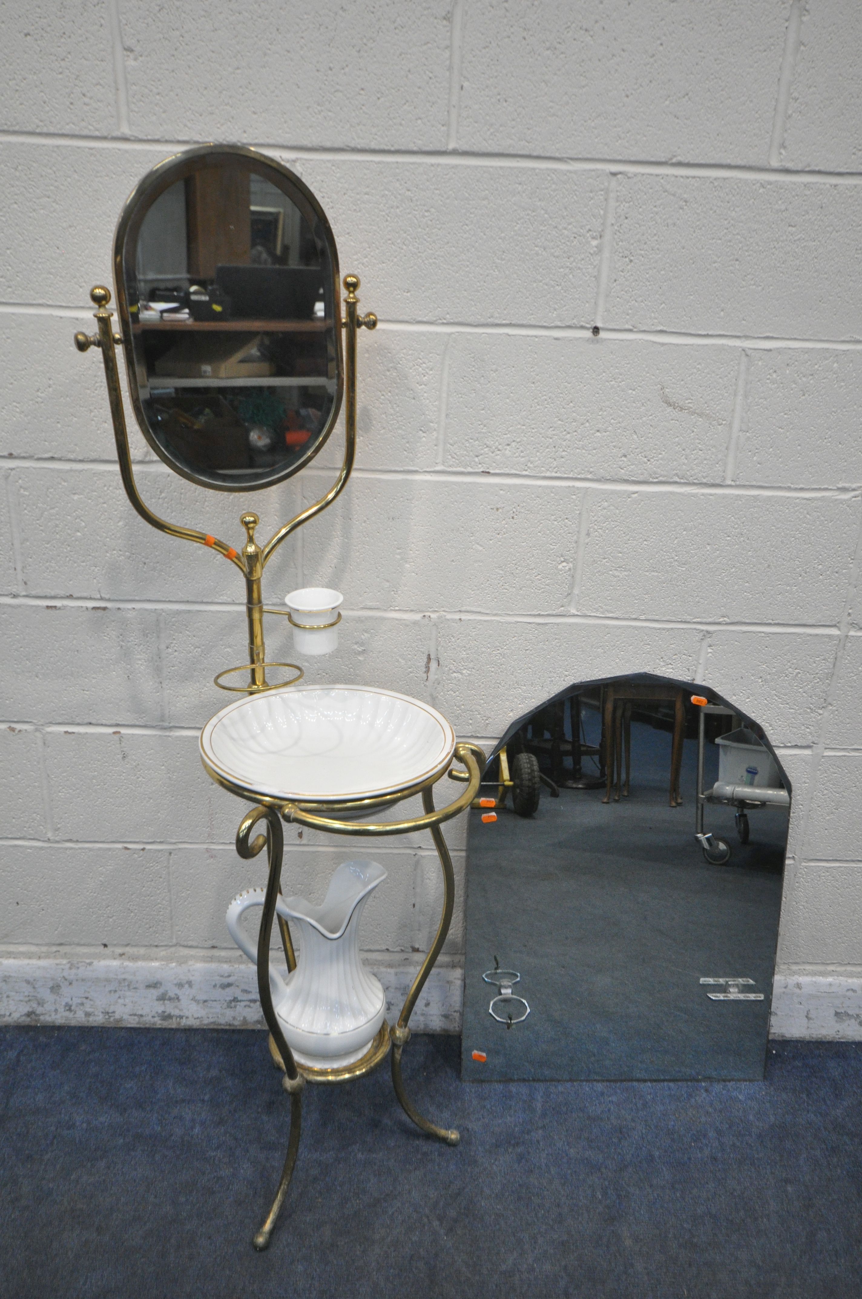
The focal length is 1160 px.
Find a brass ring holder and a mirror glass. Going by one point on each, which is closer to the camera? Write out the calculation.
Brass ring holder: pixel (344, 1069), depth ≈ 176.9 cm
Mirror glass: pixel (626, 890), depth ≈ 199.2 cm
Comparison: 176.9 < 199.2
Answer: brass ring holder
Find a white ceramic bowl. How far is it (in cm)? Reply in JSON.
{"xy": [327, 743], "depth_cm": 168.3}
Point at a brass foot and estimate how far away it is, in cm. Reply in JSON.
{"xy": [288, 1163], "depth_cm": 175.3}
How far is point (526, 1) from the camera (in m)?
1.579
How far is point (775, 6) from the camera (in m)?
1.586
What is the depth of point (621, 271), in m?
1.692
